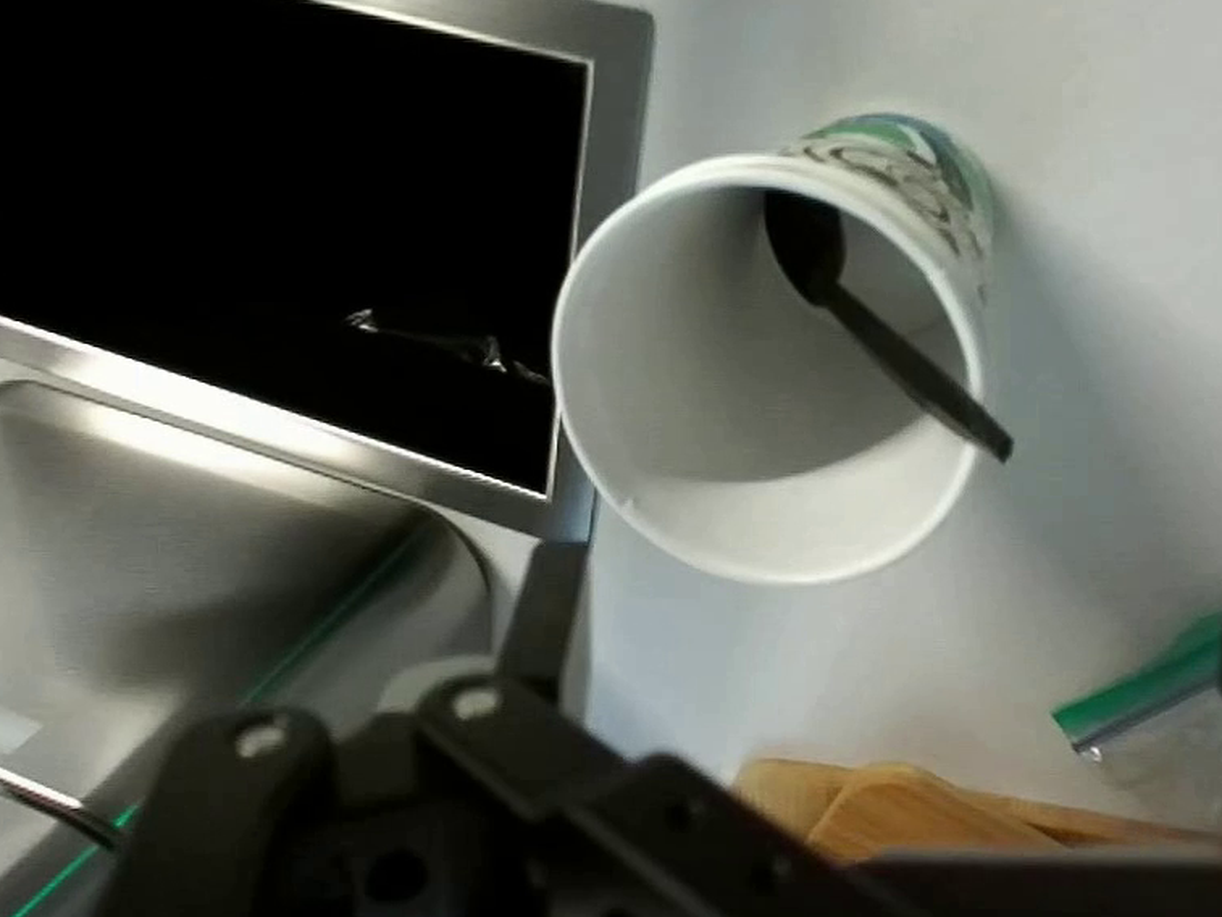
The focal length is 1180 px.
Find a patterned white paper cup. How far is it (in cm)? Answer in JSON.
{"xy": [667, 376], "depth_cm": 27.7}
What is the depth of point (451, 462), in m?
0.436
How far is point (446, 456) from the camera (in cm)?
43.6
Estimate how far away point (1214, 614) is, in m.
0.353
